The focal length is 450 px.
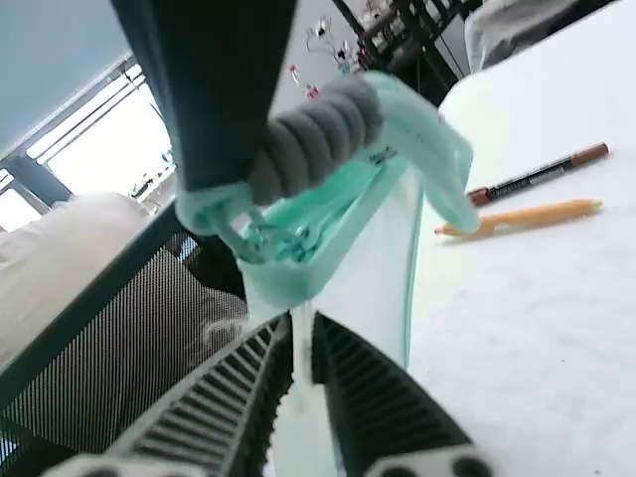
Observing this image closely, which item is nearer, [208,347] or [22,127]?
[208,347]

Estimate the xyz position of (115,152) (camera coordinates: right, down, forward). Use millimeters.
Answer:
(-1165, -502, 2584)

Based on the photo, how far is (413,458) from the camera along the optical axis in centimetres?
7.8

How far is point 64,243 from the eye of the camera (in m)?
0.782

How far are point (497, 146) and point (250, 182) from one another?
0.436 metres

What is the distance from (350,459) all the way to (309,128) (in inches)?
2.62

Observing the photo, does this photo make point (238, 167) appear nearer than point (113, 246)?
Yes

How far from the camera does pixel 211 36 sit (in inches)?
2.65

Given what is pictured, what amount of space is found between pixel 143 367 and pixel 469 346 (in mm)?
456

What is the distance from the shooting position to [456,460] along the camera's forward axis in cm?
7.7

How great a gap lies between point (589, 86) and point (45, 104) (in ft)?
8.627

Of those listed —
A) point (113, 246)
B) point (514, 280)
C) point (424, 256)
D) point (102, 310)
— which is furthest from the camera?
point (113, 246)

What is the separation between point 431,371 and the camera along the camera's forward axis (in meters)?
0.312

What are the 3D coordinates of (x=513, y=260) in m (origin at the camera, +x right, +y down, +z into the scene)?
(0.143, 0.015, 0.331)

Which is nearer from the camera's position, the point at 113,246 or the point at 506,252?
the point at 506,252

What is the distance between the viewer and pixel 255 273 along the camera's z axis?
11.4 centimetres

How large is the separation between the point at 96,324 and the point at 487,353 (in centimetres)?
46.2

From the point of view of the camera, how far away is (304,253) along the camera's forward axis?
0.383 feet

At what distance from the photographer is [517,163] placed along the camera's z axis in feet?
1.389

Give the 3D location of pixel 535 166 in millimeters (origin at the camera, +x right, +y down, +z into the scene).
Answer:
(191, -65, 398)

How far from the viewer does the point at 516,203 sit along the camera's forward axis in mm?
381

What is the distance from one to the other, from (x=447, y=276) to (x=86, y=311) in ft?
1.389

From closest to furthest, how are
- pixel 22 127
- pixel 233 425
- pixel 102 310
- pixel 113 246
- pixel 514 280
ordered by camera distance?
pixel 233 425, pixel 514 280, pixel 102 310, pixel 113 246, pixel 22 127
